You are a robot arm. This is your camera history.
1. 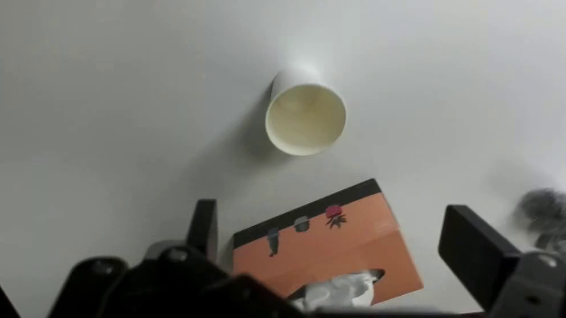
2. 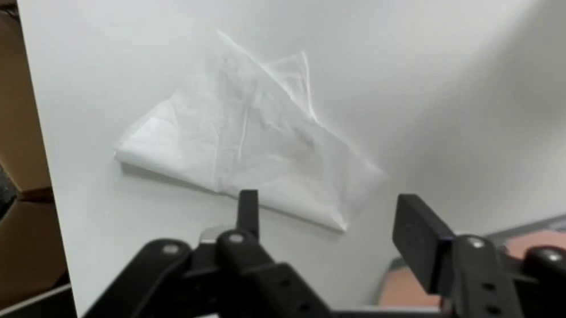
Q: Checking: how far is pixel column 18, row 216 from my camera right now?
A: 86.9 cm
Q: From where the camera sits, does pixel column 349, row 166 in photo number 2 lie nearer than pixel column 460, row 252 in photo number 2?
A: no
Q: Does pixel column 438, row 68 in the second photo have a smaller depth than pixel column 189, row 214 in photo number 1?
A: yes
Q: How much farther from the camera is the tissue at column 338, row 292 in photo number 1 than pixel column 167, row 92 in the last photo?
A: 13.7 cm
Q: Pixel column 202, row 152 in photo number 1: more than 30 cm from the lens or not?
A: yes
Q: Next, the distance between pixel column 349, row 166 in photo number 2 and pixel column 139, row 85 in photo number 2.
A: 22.1 cm
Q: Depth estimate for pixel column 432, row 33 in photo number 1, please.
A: 53.2 cm
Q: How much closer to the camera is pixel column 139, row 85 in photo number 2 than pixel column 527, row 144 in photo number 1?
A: 21.6 cm
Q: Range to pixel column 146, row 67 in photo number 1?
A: 51.9 cm
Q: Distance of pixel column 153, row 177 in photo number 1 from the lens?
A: 60.0 cm
